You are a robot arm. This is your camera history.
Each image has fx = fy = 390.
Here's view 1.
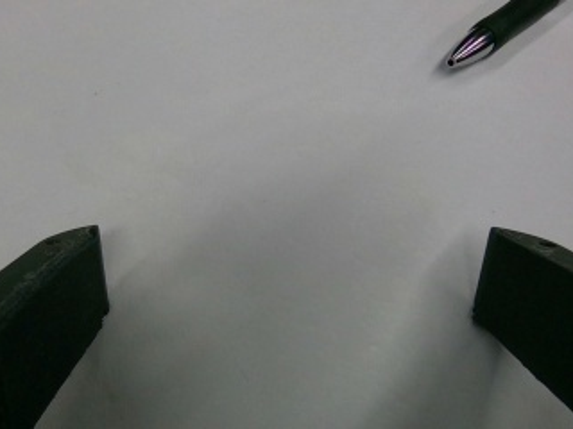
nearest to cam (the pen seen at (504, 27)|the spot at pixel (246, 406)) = spot at pixel (246, 406)
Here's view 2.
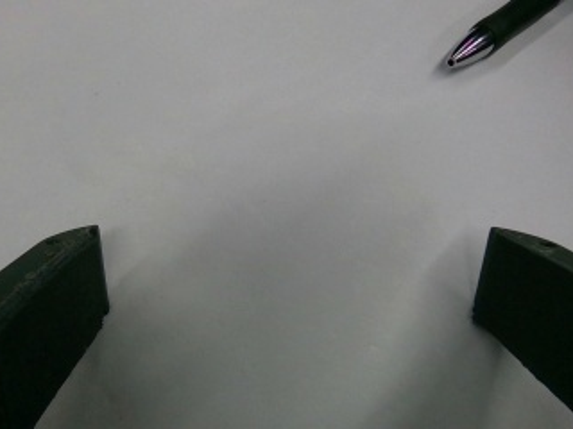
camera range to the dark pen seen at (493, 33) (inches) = 5.3
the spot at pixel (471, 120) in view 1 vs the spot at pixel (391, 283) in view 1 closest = spot at pixel (391, 283) in view 1
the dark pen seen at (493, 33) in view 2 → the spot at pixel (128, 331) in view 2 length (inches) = 5.8
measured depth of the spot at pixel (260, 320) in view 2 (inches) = 3.8
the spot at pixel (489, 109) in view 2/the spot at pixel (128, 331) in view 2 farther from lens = spot at pixel (489, 109) in view 2
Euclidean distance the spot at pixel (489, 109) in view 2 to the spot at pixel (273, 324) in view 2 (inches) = 3.9
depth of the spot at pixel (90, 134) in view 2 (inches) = 4.7
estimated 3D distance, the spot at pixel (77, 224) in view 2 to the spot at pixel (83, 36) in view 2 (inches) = 3.1
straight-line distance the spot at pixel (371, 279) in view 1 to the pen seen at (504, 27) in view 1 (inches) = 4.0
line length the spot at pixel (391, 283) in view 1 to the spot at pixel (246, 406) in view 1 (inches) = 1.9
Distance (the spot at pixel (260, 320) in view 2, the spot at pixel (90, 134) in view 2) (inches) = 3.1
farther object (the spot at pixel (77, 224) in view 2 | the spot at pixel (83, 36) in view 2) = spot at pixel (83, 36) in view 2
